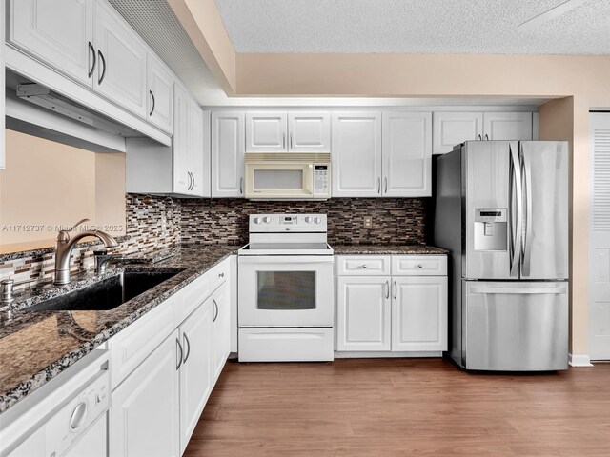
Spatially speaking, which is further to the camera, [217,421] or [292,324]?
[292,324]

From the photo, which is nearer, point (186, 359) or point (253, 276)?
point (186, 359)

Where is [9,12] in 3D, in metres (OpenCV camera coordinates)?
(-0.82, -0.60, 1.11)

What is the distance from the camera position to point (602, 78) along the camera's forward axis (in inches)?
126

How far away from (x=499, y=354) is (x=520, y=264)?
684mm

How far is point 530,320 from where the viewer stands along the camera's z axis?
2.96 metres

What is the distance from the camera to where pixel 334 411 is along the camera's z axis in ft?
7.82

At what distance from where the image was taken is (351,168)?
350 centimetres

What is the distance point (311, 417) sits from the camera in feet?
7.59

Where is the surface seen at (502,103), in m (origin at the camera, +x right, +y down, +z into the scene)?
(1.67, -1.06, 3.39)

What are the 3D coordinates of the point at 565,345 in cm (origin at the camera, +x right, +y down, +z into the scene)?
(193, 86, 297)

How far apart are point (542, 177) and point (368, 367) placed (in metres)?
1.92

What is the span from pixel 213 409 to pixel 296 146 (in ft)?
7.07

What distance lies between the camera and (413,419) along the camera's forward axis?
7.55ft

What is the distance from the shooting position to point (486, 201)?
9.62ft

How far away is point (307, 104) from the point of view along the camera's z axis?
339cm

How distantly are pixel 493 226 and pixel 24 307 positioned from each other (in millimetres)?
2861

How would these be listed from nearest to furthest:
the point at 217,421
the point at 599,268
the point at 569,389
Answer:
the point at 217,421 → the point at 569,389 → the point at 599,268

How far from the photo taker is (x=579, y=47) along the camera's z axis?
3066 mm

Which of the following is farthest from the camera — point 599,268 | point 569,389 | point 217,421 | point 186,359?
point 599,268

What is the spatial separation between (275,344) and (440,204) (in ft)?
5.95

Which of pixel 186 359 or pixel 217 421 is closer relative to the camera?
pixel 186 359

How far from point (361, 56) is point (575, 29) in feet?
4.82
